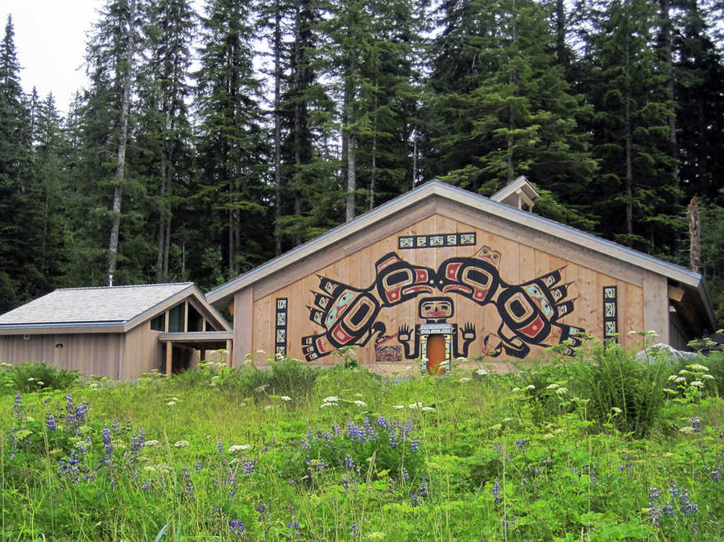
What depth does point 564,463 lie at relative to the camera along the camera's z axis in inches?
250

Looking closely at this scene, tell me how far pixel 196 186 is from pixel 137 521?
4597 centimetres

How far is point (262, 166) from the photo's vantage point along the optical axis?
46811 millimetres

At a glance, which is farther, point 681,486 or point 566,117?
point 566,117

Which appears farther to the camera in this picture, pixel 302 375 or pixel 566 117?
pixel 566 117

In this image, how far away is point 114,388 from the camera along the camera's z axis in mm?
15135

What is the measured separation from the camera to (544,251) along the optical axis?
18.6m

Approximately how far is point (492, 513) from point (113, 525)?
2395 mm

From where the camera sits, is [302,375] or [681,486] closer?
[681,486]

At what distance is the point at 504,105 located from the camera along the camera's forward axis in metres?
38.2

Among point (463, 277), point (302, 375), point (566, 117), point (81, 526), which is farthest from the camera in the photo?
point (566, 117)

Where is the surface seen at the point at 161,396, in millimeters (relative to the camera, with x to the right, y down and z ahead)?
(-3278, 2060, 12598)

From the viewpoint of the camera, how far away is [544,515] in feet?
16.2

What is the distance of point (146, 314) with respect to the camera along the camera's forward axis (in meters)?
26.6

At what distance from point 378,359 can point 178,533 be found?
15.5 metres

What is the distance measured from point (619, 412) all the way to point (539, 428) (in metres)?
0.89

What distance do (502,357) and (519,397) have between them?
8.93 m

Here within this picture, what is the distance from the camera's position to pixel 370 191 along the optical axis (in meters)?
40.0

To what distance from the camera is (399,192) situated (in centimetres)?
4328

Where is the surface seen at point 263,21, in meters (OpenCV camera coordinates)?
(-6.25, -15.92, 49.12)

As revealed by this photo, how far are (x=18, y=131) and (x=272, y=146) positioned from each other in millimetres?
20120

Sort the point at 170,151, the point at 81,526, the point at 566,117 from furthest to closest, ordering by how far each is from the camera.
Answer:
the point at 170,151
the point at 566,117
the point at 81,526

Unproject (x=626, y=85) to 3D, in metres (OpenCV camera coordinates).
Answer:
(14.05, -9.85, 41.16)
